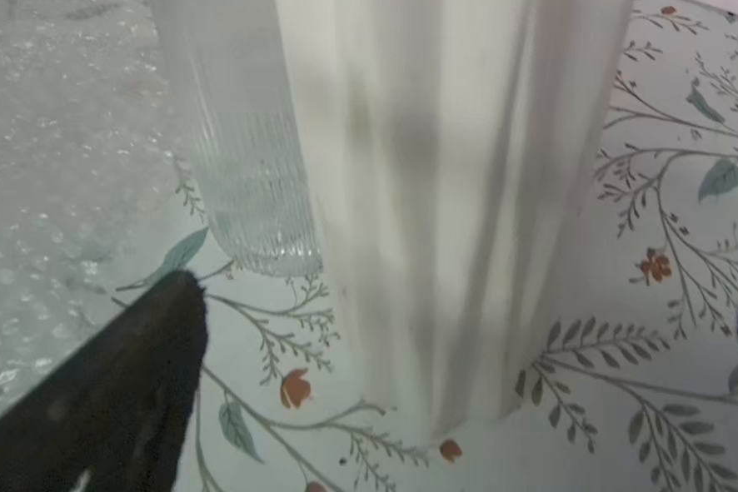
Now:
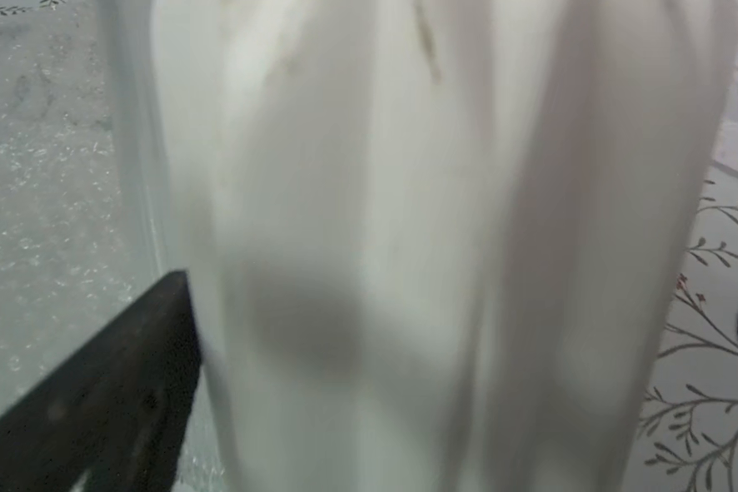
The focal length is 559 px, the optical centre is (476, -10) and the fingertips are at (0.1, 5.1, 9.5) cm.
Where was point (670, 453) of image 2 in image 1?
[614, 189]
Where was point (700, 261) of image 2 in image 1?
[631, 58]
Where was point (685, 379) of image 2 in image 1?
[623, 140]
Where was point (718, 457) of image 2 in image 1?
[650, 186]
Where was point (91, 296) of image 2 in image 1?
[121, 152]
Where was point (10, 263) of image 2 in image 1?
[33, 139]
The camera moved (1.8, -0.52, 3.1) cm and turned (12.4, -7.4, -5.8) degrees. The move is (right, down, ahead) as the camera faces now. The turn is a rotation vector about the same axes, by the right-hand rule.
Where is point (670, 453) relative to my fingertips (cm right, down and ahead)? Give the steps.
Match in image 1: (614, 189)
Lens distortion: small, but non-square pixels can throw off triangulation
Depth ≈ 20.3 cm
Right of the camera ≈ 7.1 cm
Down from the camera ≈ 15.7 cm
From the fingertips = (right, down, depth) - fingertips = (7.1, 15.7, 20.3) - (0.1, 5.1, 9.5) = (7.0, 10.6, 10.8) cm
Is that point where the fingertips would close? no
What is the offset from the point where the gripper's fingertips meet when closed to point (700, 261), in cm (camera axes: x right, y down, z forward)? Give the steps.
Match in image 1: (631, 58)
Lens distortion: small, but non-square pixels can throw off triangulation
Depth ≈ 27.6 cm
Right of the camera ≈ 11.1 cm
Down from the camera ≈ 12.5 cm
From the fingertips = (right, down, depth) - fingertips = (11.1, 12.5, 27.6) - (0.1, 5.1, 9.5) = (11.0, 7.4, 18.1) cm
Is that point where the fingertips would close? no
